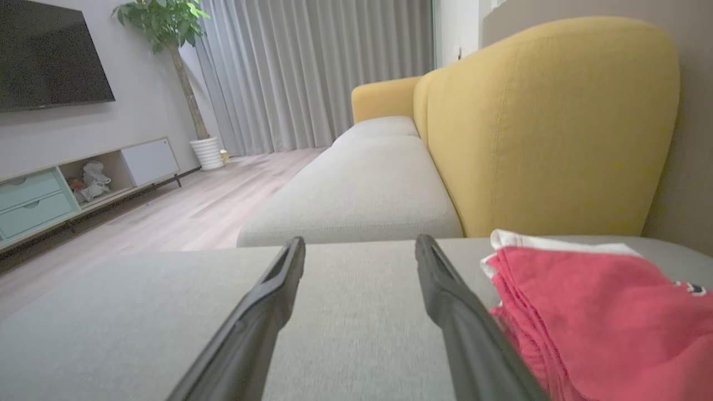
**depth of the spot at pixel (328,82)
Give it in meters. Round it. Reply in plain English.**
About 3.6 m from the camera.

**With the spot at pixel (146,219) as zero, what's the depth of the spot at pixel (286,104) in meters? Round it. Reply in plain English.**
It's 1.8 m deeper.

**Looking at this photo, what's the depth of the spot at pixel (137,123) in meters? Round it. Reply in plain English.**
The camera is 2.7 m from the spot at pixel (137,123).

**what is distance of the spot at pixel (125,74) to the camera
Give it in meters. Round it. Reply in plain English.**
Estimated at 2.5 m.

